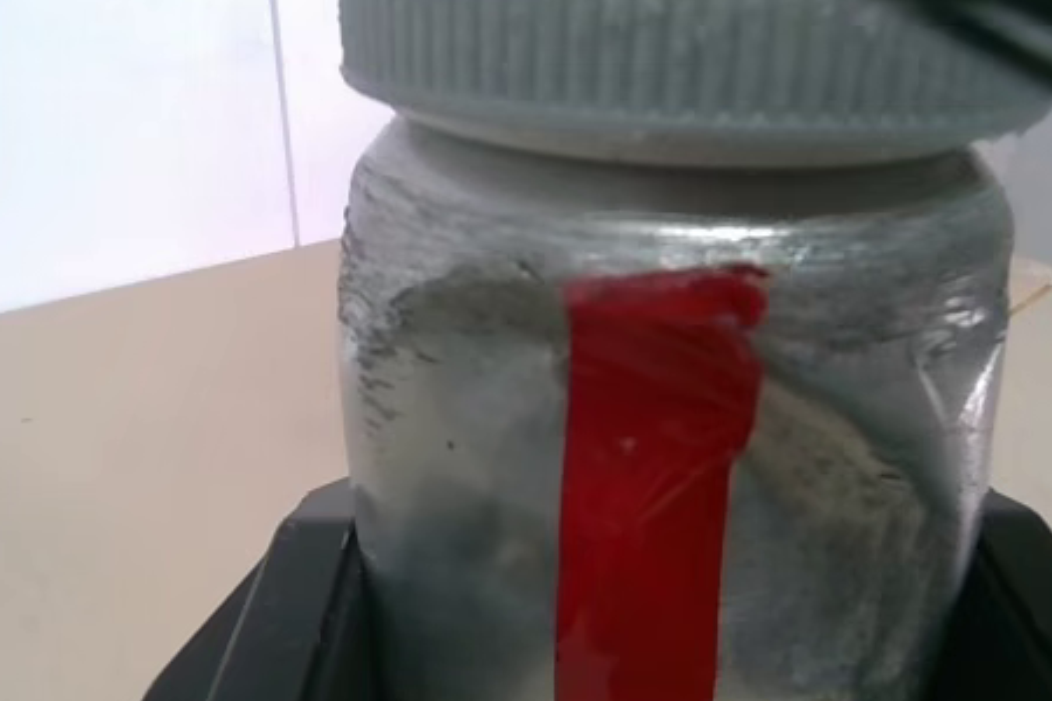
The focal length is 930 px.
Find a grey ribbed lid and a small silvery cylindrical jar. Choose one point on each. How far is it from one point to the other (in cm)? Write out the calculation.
Grey ribbed lid: at (875, 92), depth ≈ 5.3 cm
Small silvery cylindrical jar: at (676, 244), depth ≈ 5.5 cm
Gap in the image plane ≈ 1.4 cm
Depth gap = 5.5 - 5.3 = 0.2 cm
Straight-line distance = sqrt(gap in the image plane^2 + depth gap^2) = sqrt(1.4^2 + 0.2^2) = 1.4 cm
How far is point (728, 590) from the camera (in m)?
0.061
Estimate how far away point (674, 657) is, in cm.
6.3
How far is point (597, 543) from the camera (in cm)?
6.0
